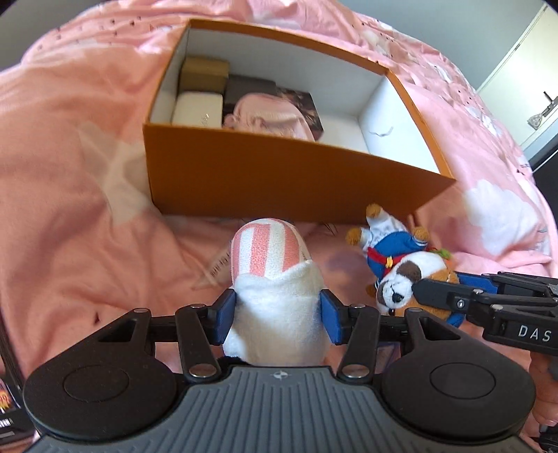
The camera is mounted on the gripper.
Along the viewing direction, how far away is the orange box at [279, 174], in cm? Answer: Roughly 20.1 cm from the viewpoint.
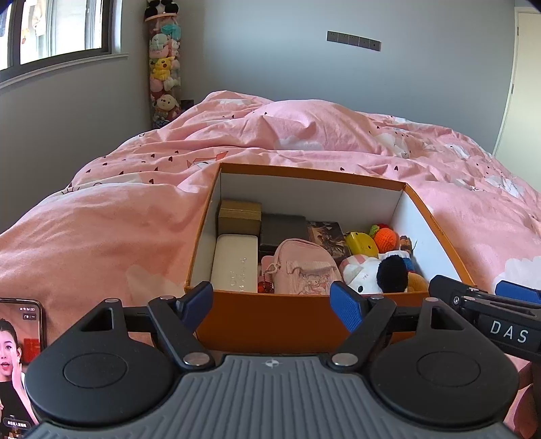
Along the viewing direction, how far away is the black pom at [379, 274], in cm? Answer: Roughly 23.7 cm from the viewpoint.
